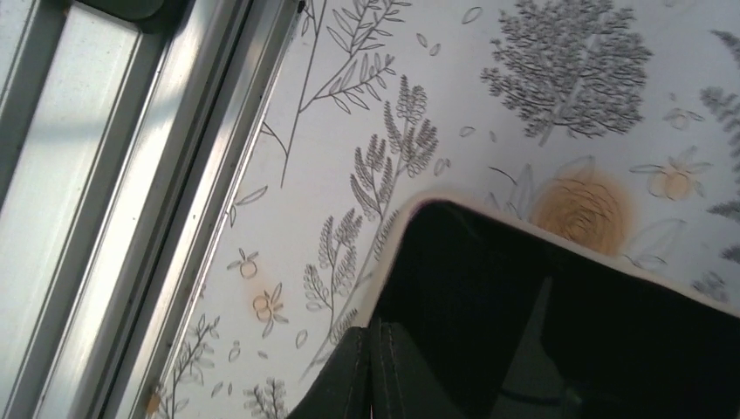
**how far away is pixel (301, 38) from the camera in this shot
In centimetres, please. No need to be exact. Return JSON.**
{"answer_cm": 12}

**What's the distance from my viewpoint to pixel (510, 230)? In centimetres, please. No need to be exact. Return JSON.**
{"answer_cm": 13}

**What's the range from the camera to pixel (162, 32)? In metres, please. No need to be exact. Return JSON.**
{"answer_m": 0.12}

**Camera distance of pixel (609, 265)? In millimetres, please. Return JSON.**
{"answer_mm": 142}

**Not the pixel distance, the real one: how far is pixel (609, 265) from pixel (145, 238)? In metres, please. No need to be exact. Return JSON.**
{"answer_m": 0.17}

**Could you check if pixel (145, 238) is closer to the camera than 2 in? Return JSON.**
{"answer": false}

